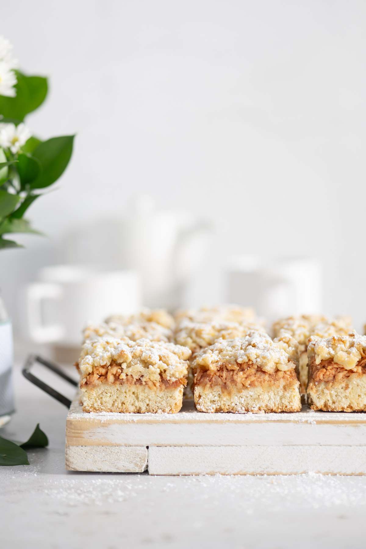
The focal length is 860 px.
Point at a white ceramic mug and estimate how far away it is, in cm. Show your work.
Pixel: (77, 300)
Edge pixels: (26, 317), (138, 281)
Apparent span = √((138 − 26)² + (317 − 281)²) = 118 px
Real span ≈ 12.5 cm
Distance from the camera = focal length × real span / apparent span = 860 × 12.5 / 118 = 91.1 cm
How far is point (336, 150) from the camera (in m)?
1.106
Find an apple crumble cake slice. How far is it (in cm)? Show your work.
Pixel: (132, 375)
Edge pixels: (80, 374), (186, 376)
Apparent span = √((186 − 80)² + (376 − 374)²) = 106 px
Real span ≈ 7.6 cm
Distance from the camera = focal length × real span / apparent span = 860 × 7.6 / 106 = 61.7 cm
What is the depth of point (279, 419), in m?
0.611
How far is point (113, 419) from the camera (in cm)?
61.4
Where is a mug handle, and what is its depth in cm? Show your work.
Pixel: (36, 312)
Edge pixels: (40, 282), (44, 342)
Apparent span = √((44 − 40)² + (342 − 282)²) = 60 px
Real span ≈ 6.4 cm
Distance from the camera = focal length × real span / apparent span = 860 × 6.4 / 60 = 91.7 cm
